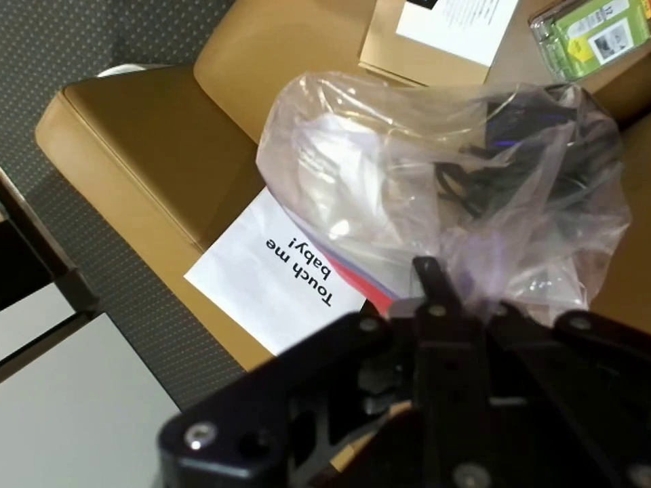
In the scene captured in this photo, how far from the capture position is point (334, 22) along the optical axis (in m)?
0.696

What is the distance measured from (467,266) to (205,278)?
52.7 cm

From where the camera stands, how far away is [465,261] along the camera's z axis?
0.516ft

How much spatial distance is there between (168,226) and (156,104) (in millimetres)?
202

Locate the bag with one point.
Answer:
[383, 170]

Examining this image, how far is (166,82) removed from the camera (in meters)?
0.786

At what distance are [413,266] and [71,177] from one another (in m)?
0.672

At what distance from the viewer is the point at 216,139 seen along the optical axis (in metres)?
0.789

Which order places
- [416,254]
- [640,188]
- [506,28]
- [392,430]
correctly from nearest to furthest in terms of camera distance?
[392,430], [416,254], [640,188], [506,28]

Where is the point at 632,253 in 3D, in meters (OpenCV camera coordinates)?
(0.297, 0.010, 0.467)

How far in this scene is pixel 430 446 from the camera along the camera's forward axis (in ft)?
0.245

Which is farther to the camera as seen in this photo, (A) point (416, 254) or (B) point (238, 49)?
(B) point (238, 49)

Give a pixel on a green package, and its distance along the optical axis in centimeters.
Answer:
(600, 41), 56.2 centimeters

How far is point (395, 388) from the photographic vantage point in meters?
0.124

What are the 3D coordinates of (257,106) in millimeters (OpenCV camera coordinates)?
(-107, -218, 793)

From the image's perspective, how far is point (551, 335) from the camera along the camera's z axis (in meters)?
0.118

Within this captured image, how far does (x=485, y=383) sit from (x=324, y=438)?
4.0 cm

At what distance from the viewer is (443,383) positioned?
92 millimetres

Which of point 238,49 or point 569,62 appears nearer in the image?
point 569,62
